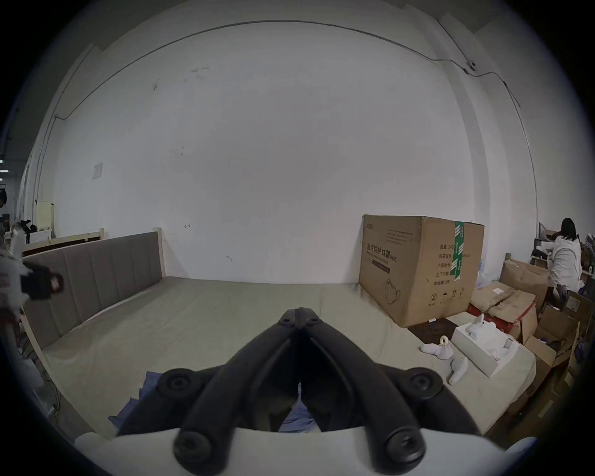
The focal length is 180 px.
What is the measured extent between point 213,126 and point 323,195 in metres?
0.980

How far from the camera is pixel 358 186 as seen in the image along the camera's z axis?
115.7 centimetres

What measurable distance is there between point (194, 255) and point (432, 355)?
1.476 meters

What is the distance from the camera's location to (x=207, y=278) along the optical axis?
1176 mm

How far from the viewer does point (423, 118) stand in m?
1.095

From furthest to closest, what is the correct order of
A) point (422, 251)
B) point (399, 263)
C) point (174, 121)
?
point (174, 121), point (399, 263), point (422, 251)

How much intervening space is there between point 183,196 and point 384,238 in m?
1.360

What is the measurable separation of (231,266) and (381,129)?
1.527 meters

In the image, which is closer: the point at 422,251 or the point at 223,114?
the point at 422,251

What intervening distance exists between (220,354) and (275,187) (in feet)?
3.242

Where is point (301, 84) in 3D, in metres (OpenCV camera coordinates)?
(0.030, -1.200, 1.034)

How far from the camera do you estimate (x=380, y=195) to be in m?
1.172

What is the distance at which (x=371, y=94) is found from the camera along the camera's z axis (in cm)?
106.0

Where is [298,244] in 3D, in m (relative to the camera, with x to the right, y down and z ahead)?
(0.009, 0.038, 1.185)

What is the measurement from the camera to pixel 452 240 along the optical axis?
23.33 inches

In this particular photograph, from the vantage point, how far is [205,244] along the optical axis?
1146mm

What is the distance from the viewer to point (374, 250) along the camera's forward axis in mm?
1012

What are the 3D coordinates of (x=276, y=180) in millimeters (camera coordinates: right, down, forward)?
(-135, -382, 1125)

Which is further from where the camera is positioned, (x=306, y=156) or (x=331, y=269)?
(x=331, y=269)

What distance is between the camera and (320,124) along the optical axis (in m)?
1.087

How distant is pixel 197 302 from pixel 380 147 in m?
1.585

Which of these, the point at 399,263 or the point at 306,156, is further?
the point at 306,156

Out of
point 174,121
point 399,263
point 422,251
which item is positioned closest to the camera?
point 422,251
